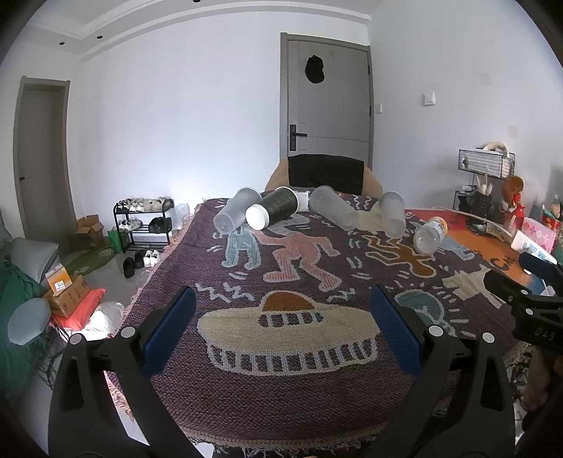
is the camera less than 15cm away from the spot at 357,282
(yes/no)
No.
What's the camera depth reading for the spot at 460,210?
Roughly 72.9cm.
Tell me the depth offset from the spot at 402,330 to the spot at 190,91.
Roughly 148.8cm.
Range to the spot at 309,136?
Roughly 181.5cm.
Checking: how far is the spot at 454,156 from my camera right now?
Roughly 87.2cm.
